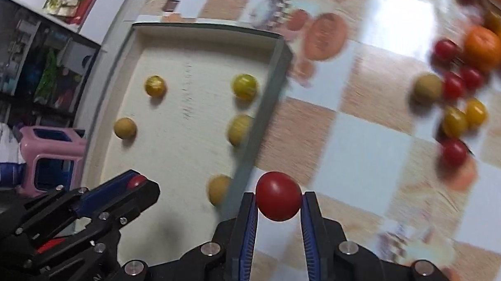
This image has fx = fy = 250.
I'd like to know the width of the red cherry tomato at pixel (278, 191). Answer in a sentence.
The true width of the red cherry tomato at pixel (278, 191) is 0.8 inches.
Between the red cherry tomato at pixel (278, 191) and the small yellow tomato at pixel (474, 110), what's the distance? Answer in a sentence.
Going straight from the red cherry tomato at pixel (278, 191) to the small yellow tomato at pixel (474, 110) covers 6.3 inches.
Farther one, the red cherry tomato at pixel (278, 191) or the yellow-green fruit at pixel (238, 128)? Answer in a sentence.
Of the red cherry tomato at pixel (278, 191) and the yellow-green fruit at pixel (238, 128), the camera is farther from the yellow-green fruit.
